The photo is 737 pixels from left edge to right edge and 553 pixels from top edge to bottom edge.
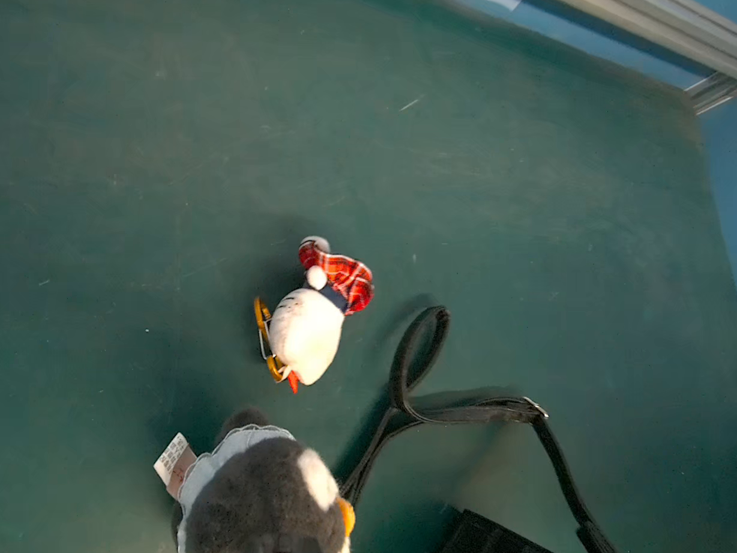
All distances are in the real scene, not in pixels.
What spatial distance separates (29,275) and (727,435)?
0.726 m

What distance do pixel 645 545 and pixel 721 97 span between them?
1.916ft

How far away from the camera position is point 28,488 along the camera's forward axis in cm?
17.2

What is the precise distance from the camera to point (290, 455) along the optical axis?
16.2 centimetres

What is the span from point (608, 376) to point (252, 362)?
0.372 meters

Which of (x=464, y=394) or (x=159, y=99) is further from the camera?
(x=464, y=394)

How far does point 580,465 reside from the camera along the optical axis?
40.6 centimetres

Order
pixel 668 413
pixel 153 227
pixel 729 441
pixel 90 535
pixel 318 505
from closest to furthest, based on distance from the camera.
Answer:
pixel 318 505 < pixel 90 535 < pixel 153 227 < pixel 668 413 < pixel 729 441

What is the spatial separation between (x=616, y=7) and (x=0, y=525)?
63.4 centimetres

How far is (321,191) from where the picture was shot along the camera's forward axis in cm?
30.8

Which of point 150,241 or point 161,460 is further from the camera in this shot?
point 150,241

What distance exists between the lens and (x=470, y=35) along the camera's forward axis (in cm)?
44.3

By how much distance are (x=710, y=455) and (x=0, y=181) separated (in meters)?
0.715

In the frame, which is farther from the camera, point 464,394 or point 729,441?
point 729,441

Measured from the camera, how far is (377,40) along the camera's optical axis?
37.1 centimetres

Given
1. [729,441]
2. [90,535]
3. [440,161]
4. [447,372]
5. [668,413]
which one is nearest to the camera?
[90,535]

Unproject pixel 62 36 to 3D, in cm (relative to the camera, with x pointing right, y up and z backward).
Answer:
(-18.8, 13.9, -22.5)

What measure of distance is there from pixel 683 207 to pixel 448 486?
1.619ft

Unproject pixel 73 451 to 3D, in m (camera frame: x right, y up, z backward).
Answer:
(-0.158, -0.088, -0.186)

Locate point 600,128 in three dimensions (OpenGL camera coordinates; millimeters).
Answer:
(259, 158, -536)

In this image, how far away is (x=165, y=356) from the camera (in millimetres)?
222

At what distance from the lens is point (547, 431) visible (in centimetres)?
34.6

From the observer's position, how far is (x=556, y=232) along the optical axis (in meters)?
0.453
